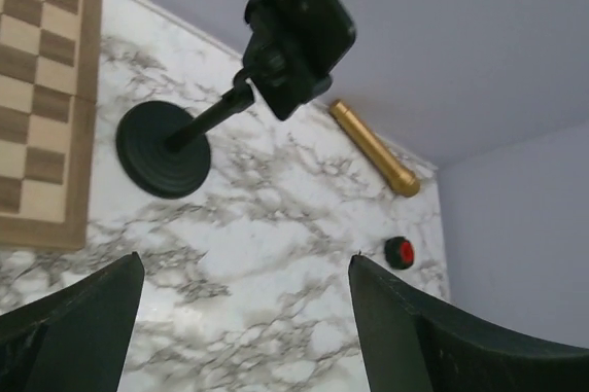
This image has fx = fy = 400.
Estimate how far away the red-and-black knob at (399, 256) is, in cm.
65.9
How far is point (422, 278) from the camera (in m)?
0.767
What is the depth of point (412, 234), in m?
0.778
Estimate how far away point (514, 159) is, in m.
0.816
